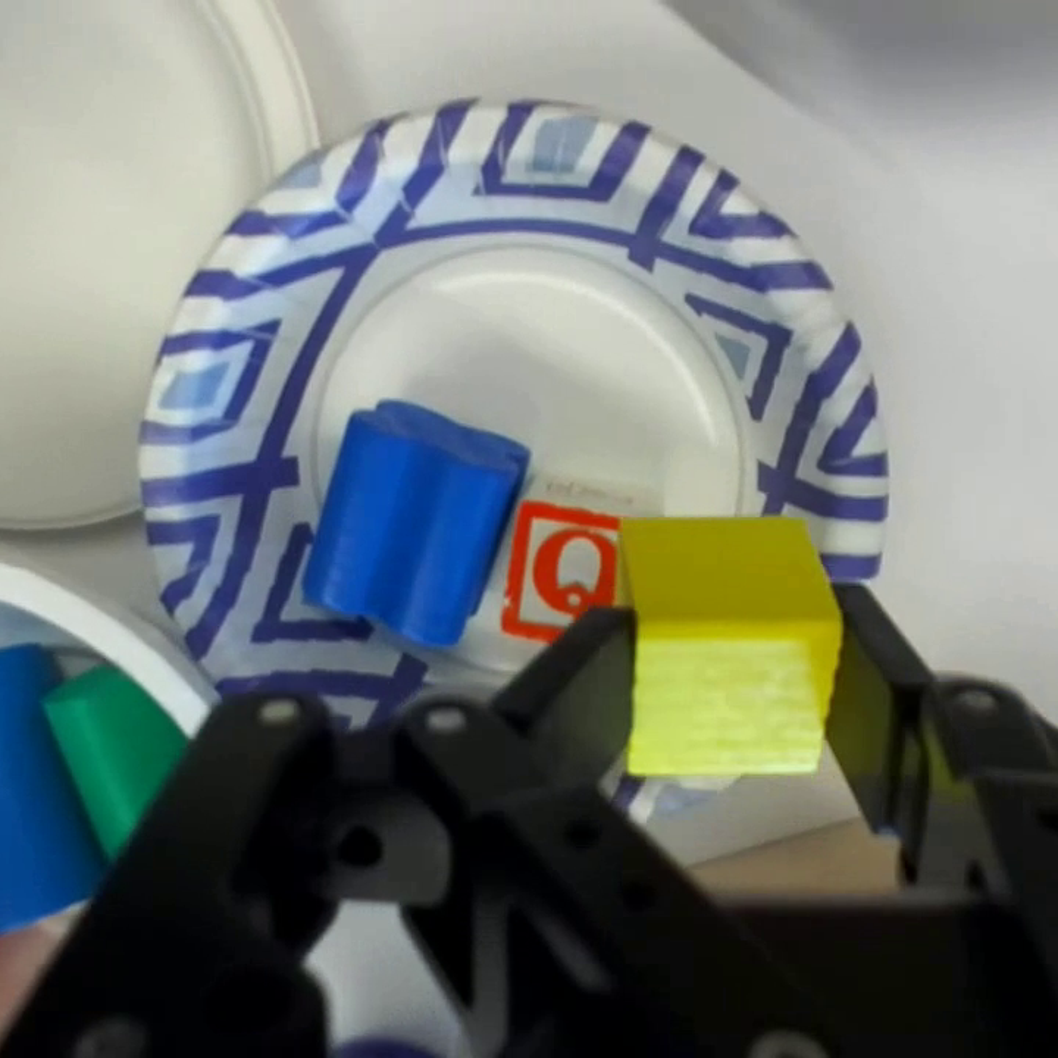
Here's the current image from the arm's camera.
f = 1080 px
Query: Compared with 0.06 metres, is the yellow cube seen at (x=723, y=585) wider? Answer yes or no.
Result: No.
Query: Camera directions only: what left/right, up/down and forward/back move takes the plate seen at (x=509, y=266) to the yellow cube seen at (x=723, y=585)? (Unit: m)
Result: Right 0.033 metres; down 0.066 metres; back 0.073 metres.
